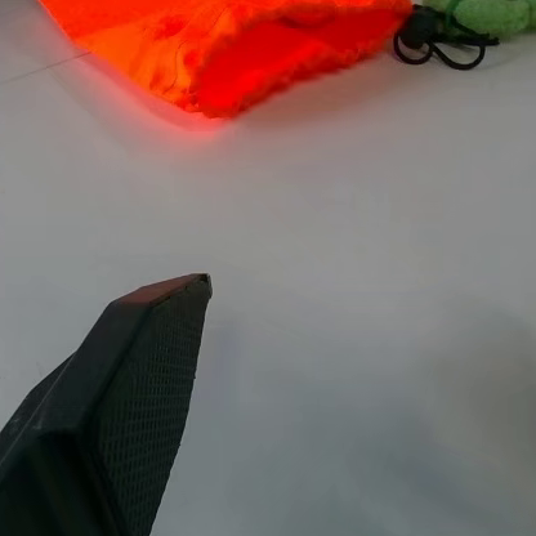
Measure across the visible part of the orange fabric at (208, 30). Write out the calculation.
Actual size: about 16.5 cm
Opposite edges: (65, 30), (394, 30)
Size in the image = 394 - 65 = 329 px
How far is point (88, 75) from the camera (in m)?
0.256
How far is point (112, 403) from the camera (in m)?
0.062
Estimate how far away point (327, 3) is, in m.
0.216
